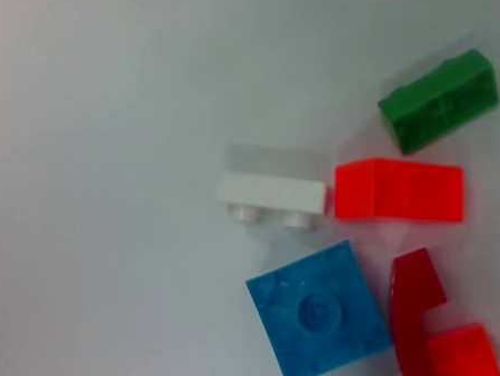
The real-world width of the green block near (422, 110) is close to 18 mm.
